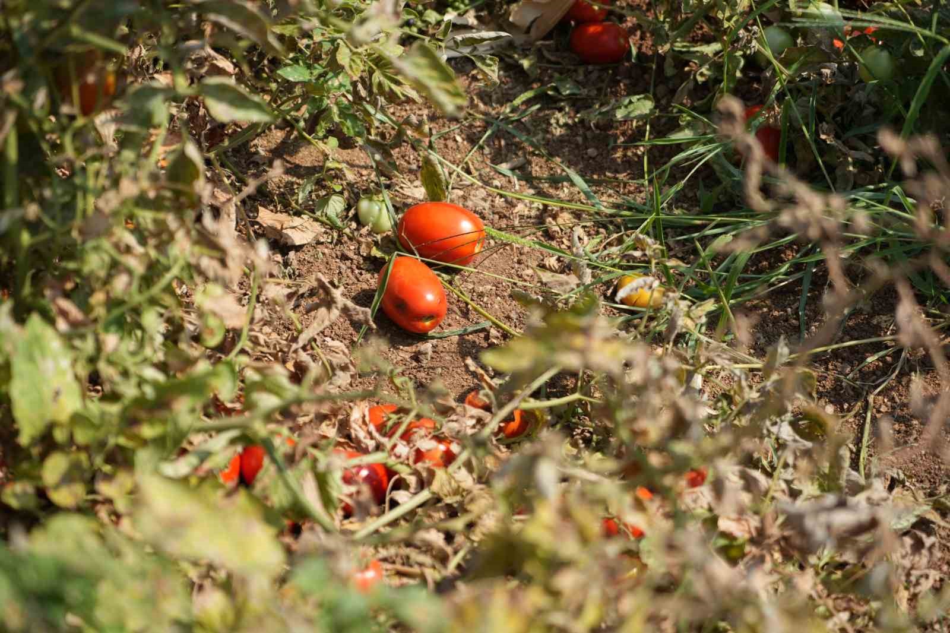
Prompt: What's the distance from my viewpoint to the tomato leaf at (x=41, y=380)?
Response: 67.3 centimeters

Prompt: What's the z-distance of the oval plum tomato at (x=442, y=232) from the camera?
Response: 102.5 centimeters

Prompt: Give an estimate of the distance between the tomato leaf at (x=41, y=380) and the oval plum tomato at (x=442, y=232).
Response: 41.9 centimeters

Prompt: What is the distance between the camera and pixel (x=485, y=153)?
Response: 118.5 centimeters

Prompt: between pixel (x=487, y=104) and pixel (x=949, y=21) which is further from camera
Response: Pixel (x=487, y=104)

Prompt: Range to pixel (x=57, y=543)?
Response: 61.1 centimeters

